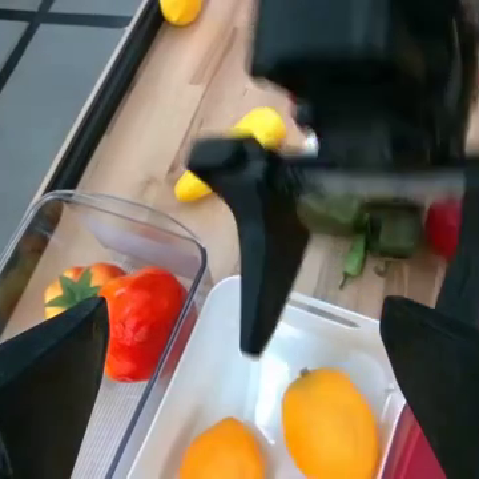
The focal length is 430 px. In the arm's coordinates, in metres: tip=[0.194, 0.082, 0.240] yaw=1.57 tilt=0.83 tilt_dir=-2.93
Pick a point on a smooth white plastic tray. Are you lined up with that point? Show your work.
Smooth white plastic tray: pixel (225, 385)
Spot straight below the gripper: (291, 404)
Gap right in the picture ≈ -0.052 m
Gap up in the picture ≈ 0.020 m
Picture right, in the arm's axes = (cos(yaw), sin(yaw)) = (cos(1.57), sin(1.57)) = (0.001, 1.000)
Picture up, in the arm's axes = (-sin(yaw), cos(yaw)) = (-1.000, 0.001)
Move = gap right × picture right + gap up × picture up = -0.052 × (0.001, 1.000) + 0.020 × (-1.000, 0.001) = (-0.020, -0.052) m
Target = tip + move = (0.194, 0.082) + (-0.020, -0.052) = (0.174, 0.030) m
Length of the move = √((-0.020)² + (-0.052)²) = 0.056 m
Lined up (within 0.02 m)? 0.056 ≥ 0.02, so no
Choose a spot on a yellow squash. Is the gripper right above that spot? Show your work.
Yellow squash: pixel (326, 414)
Spot straight below the gripper: (291, 404)
Gap right in the picture ≈ 0.022 m
Gap up in the picture ≈ -0.008 m
Picture right, in the arm's axes = (cos(yaw), sin(yaw)) = (cos(1.57), sin(1.57)) = (0.001, 1.000)
Picture up, in the arm's axes = (-sin(yaw), cos(yaw)) = (-1.000, 0.001)
Move = gap right × picture right + gap up × picture up = 0.022 × (0.001, 1.000) + (-0.008) × (-1.000, 0.001) = (0.008, 0.022) m
Target = tip + move = (0.194, 0.082) + (0.008, 0.022) = (0.202, 0.104) m
Length of the move = √(0.008² + 0.022²) = 0.023 m
Lined up (within 0.02 m)? 0.023 ≥ 0.02, so no
